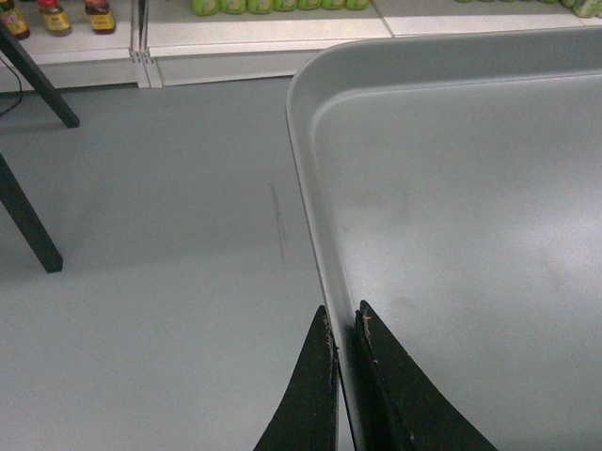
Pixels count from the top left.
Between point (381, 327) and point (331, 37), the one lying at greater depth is point (331, 37).
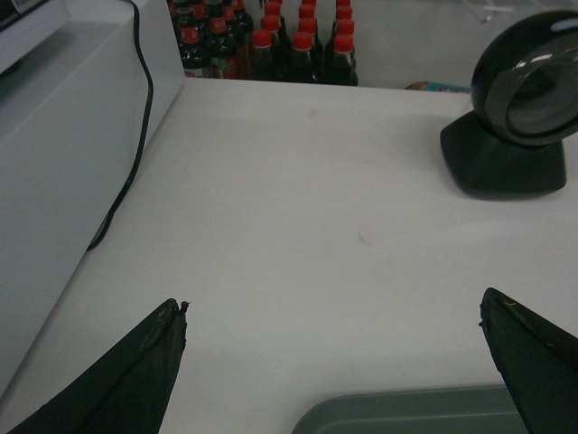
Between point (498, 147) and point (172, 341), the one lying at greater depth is point (498, 147).
